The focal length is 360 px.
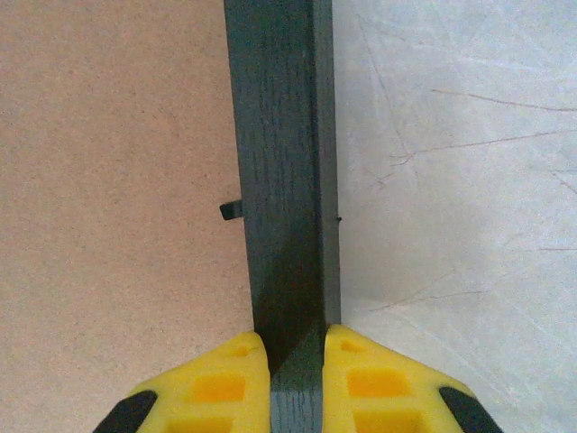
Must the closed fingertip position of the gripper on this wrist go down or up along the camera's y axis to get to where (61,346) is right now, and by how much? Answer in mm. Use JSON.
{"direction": "down", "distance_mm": 20}

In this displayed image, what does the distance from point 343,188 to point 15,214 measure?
5.06 inches

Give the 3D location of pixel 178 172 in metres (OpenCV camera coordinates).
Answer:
(-0.034, -0.014, 0.113)

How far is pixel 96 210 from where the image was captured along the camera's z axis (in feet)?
0.414

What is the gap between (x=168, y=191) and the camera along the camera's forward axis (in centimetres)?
11.6

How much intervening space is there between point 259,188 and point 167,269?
0.059 metres

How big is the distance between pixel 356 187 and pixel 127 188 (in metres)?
0.076

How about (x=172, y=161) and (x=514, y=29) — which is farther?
(x=172, y=161)

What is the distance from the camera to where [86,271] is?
5.32 inches

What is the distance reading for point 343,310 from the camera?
0.355ft

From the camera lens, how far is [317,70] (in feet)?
0.245

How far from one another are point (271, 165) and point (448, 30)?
5.2cm

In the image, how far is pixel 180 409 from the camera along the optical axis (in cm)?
5.8

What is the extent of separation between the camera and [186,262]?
12.1 cm

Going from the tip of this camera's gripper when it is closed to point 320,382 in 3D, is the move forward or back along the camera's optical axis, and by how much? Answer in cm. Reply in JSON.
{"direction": "back", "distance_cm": 2.7}

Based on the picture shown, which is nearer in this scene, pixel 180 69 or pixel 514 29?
pixel 514 29

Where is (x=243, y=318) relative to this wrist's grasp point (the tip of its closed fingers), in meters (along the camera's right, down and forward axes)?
(-0.015, -0.001, 0.027)

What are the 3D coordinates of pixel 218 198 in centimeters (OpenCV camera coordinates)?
(-2.1, -0.6, 11.1)

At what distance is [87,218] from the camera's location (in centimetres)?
12.8

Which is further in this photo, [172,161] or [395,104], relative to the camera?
[172,161]

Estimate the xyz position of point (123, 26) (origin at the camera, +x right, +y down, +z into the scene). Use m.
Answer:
(-0.048, -0.057, 0.105)

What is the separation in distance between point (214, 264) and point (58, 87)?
79 mm

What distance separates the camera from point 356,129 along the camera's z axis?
94 millimetres

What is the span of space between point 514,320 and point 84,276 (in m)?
0.146

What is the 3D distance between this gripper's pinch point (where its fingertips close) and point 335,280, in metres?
0.022
